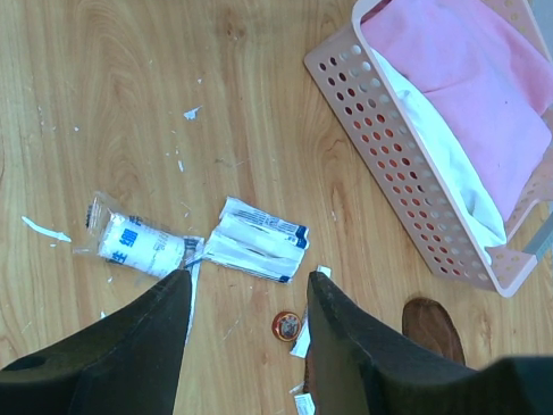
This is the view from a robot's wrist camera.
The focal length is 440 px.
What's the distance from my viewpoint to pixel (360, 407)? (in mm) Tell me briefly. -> Pixel (360, 407) appears at a camera distance of 67 millimetres.
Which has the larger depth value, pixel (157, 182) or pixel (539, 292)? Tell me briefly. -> Of pixel (157, 182) and pixel (539, 292), the camera is farther from pixel (539, 292).
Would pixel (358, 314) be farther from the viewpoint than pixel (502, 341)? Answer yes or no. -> No.
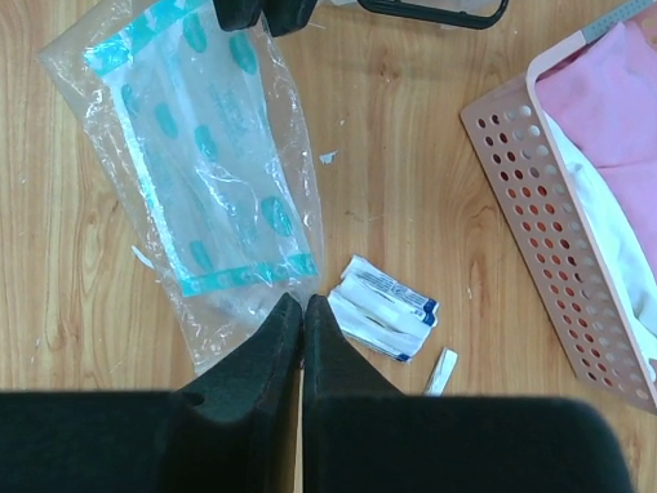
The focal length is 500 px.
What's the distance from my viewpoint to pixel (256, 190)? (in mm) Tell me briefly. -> Pixel (256, 190) appears at a camera distance of 139 millimetres.
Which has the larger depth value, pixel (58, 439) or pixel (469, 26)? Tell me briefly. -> Of pixel (58, 439) and pixel (469, 26), the camera is farther from pixel (469, 26).
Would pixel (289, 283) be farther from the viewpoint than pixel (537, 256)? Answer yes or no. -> No.
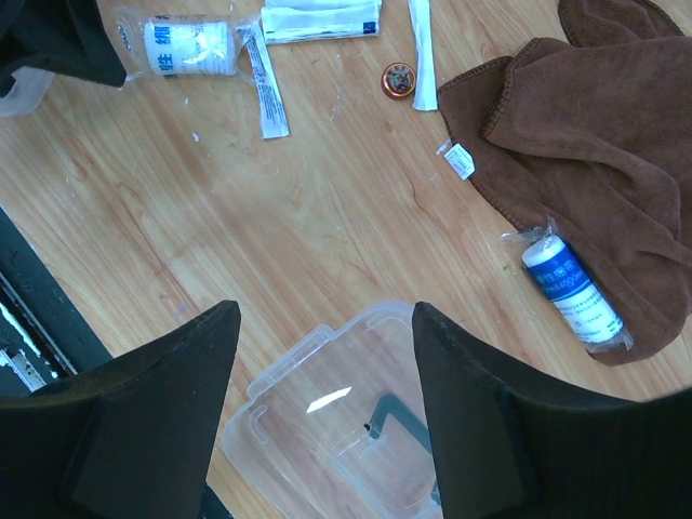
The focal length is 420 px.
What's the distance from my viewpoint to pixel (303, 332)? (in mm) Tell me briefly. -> Pixel (303, 332) appears at a camera distance of 315 millimetres.
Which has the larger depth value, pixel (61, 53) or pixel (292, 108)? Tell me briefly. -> Of pixel (61, 53) and pixel (292, 108), the camera is farther from pixel (292, 108).
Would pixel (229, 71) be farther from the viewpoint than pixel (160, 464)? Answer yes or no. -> Yes.
